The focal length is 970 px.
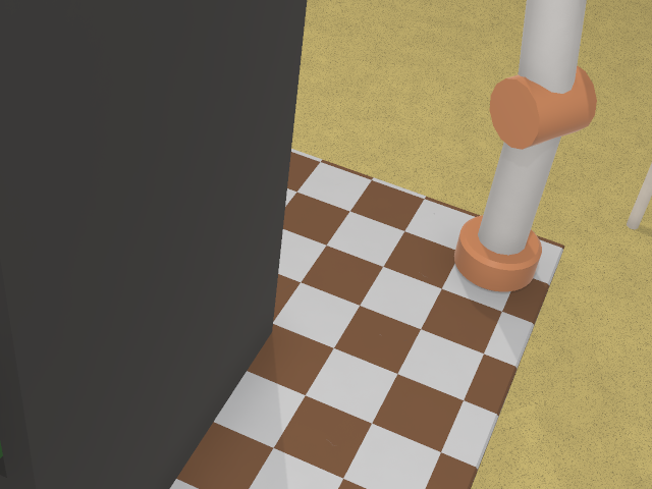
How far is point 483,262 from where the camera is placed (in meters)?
0.868

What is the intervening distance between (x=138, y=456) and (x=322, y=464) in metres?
0.167

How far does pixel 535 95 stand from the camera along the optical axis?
0.756 metres

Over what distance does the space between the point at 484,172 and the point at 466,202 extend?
0.445ft

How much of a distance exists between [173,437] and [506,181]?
357 mm

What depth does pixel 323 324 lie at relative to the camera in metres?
0.833

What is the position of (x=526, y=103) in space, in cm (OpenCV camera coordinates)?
(15.7, -11.1, 76.3)

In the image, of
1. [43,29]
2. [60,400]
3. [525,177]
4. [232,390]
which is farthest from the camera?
[525,177]

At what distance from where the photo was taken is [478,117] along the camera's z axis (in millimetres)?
2560

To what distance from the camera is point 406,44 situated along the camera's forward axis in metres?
2.806

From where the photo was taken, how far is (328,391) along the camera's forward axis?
0.779m

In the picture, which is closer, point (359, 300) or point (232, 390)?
point (232, 390)

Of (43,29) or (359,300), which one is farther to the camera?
(359,300)

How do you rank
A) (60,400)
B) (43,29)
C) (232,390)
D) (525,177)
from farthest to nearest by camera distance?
(525,177)
(232,390)
(60,400)
(43,29)

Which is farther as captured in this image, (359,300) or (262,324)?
(359,300)

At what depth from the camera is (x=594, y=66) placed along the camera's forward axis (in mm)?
2827

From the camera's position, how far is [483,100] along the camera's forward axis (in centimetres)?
262.6

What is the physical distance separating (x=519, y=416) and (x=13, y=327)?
1.522 meters

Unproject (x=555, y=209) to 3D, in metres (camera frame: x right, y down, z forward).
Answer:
(0.545, -0.083, 2.302)

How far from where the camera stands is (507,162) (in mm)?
818

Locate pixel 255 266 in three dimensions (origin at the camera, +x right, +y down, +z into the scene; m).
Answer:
(-0.052, 0.016, 0.708)

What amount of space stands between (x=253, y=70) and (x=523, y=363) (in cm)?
145.9

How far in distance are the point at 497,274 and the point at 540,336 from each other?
1158 millimetres
